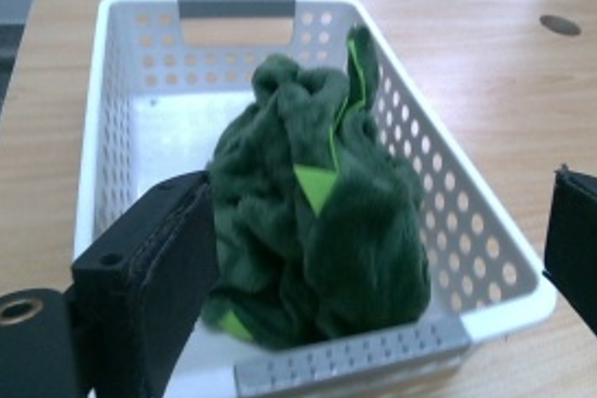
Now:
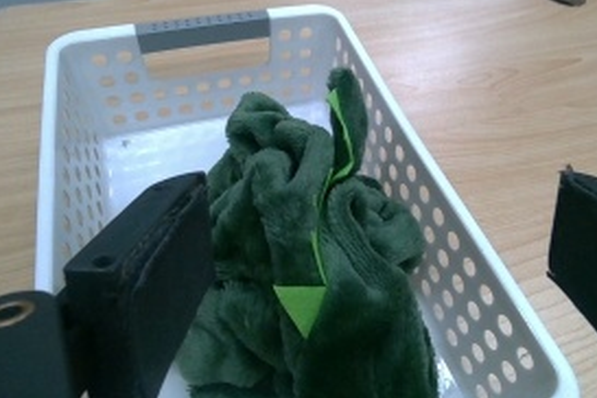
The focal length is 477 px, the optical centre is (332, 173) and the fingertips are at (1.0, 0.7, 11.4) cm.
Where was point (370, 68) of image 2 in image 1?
[384, 45]
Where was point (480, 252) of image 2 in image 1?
[473, 185]
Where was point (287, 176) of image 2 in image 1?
[309, 95]
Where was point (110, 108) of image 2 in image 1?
[145, 67]
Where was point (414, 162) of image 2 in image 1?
[418, 117]
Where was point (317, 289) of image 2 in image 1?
[330, 174]
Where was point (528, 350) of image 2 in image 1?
[512, 264]
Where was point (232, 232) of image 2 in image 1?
[255, 147]
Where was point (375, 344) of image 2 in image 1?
[378, 228]
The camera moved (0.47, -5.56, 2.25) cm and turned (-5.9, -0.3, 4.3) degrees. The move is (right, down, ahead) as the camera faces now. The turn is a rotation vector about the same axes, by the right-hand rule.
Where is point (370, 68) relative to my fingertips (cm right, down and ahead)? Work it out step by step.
Same point in image 1: (384, 45)
Lens distortion: small
Corrected for the turn = (384, 45) rotated by (5.9, 0.3, -4.3) degrees = (376, -13)
Disparity in y = -13 - 68 = -81 px
Pixels from centre = -13 - 173 = -186 px
Depth = (focal length × move down - pixels from centre × move ahead) / disparity = (477 × (-5.56) - (-186) × 2.25) / (-81) = (-2652.12 - (-418.5)) / (-81) = -2233.62 / (-81) = 27.6 cm
Right of the camera = (x - centre x) × depth / focal length = (370 - 332) × 27.6 / 477 = 2.2 cm
Down from the camera = (y - centre y) × depth / focal length = (68 - 173) × 27.6 / 477 = -6.1 cm
Offset = (right, down, depth) - fingertips = (2.2, -6.1, 27.6) - (1.0, 0.7, 11.4) = (1.2, -6.8, 16.2) cm
If I closed now, would that point be between the fingertips? no
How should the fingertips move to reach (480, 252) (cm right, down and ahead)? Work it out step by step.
Same point in image 1: (473, 185)
Lens distortion: small
Corrected for the turn = (473, 185) rotated by (5.9, 0.3, -4.3) degrees = (475, 125)
Disparity in y = 125 - 252 = -127 px
Pixels from centre = 125 - 173 = -48 px
Depth = (focal length × move down - pixels from centre × move ahead) / disparity = (477 × (-5.56) - (-48) × 2.25) / (-127) = (-2652.12 - (-108)) / (-127) = -2544.12 / (-127) = 20.0 cm
Right of the camera = (x - centre x) × depth / focal length = (480 - 332) × 20.0 / 477 = 6.2 cm
Down from the camera = (y - centre y) × depth / focal length = (252 - 173) × 20.0 / 477 = 3.3 cm
Offset = (right, down, depth) - fingertips = (6.2, 3.3, 20.0) - (1.0, 0.7, 11.4) = (5.2, 2.6, 8.6) cm
If I closed now, would that point be between the fingertips? no
